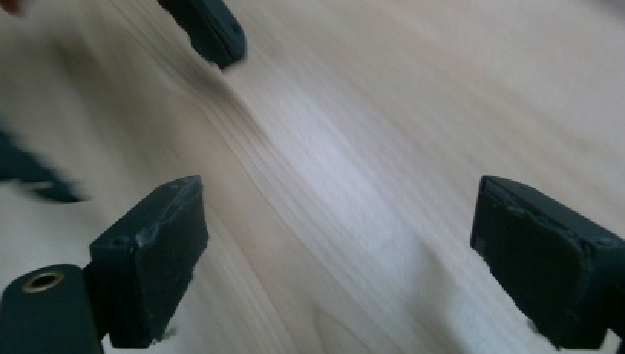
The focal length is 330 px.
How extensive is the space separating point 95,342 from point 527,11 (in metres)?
0.214

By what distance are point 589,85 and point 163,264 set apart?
0.596 feet

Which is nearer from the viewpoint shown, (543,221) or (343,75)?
(543,221)

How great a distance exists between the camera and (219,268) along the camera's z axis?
125mm

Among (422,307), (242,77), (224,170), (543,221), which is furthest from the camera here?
(242,77)

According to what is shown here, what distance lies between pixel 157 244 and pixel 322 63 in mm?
124

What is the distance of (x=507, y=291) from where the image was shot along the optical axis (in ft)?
0.266

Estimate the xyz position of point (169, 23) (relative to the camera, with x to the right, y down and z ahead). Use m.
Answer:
(-0.080, -0.085, 0.184)

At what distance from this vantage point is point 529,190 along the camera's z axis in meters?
0.081

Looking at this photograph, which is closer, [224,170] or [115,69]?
[224,170]

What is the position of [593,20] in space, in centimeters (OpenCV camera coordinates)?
(13.7, -7.6, 16.1)

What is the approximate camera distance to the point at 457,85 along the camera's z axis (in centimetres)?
15.2

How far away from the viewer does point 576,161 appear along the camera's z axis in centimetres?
13.2

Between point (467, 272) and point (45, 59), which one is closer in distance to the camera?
point (467, 272)

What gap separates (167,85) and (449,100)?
0.135 m

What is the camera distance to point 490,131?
0.461ft

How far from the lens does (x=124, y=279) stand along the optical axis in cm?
6.1

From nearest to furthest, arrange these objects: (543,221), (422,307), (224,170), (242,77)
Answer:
(543,221), (422,307), (224,170), (242,77)

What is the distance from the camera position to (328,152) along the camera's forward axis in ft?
0.467

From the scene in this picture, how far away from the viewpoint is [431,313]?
11.3 centimetres

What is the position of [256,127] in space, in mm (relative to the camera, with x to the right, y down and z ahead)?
(-25, -22, 150)

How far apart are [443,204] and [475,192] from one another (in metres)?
0.014

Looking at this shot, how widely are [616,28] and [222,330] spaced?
22.0 centimetres
